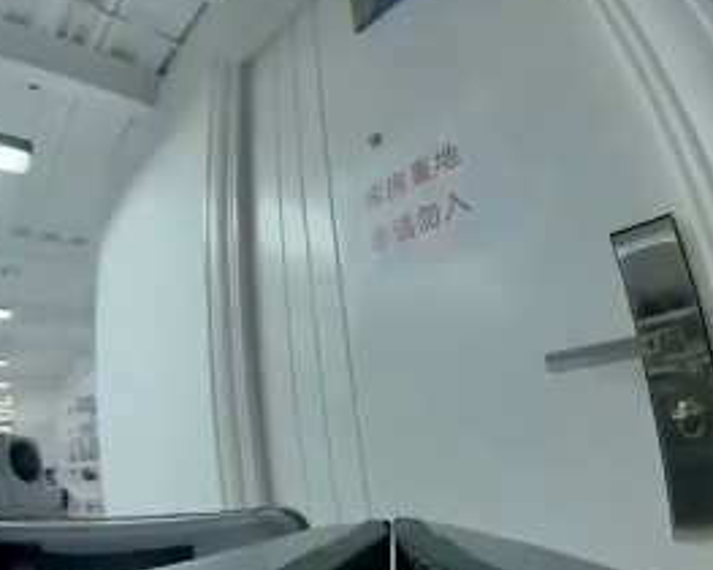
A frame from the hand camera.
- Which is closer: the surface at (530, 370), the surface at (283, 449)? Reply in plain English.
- the surface at (530, 370)
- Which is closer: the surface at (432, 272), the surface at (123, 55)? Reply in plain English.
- the surface at (432, 272)
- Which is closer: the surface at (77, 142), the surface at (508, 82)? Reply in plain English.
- the surface at (508, 82)
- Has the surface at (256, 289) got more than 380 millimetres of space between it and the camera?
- Yep.
